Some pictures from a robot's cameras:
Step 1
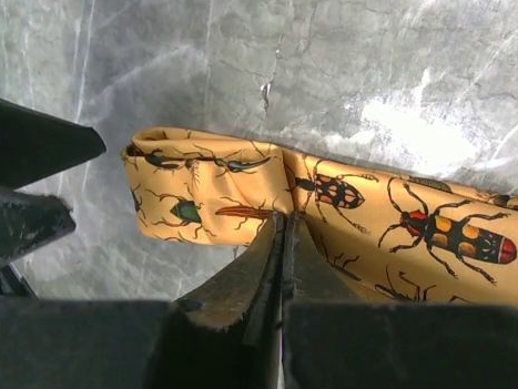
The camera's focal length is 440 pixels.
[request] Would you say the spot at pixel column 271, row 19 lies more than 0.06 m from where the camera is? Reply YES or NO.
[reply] YES
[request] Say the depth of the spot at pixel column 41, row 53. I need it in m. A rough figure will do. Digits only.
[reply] 0.29
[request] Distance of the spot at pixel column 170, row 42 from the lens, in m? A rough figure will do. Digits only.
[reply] 0.18
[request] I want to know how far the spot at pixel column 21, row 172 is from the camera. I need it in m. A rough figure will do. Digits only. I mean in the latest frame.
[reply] 0.22
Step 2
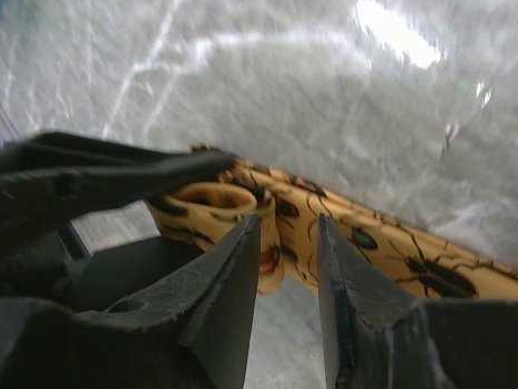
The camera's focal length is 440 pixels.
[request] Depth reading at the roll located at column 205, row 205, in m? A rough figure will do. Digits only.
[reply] 0.18
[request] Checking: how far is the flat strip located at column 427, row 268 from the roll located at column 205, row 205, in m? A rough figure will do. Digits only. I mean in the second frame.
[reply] 0.09
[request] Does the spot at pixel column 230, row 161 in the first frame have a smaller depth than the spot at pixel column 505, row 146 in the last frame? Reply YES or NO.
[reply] NO
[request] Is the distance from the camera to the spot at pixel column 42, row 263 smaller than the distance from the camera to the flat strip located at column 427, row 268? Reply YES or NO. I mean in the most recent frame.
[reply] NO
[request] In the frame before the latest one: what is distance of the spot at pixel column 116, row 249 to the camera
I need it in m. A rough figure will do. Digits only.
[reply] 0.28
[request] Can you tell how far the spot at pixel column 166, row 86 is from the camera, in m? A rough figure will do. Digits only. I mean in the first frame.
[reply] 0.20
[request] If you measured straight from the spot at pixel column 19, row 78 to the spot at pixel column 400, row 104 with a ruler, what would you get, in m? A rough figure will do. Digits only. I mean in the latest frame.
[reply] 0.40
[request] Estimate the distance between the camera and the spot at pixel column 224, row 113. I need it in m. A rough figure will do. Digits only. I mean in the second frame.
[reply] 0.20
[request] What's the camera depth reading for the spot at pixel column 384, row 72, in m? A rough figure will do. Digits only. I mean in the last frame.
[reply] 0.13
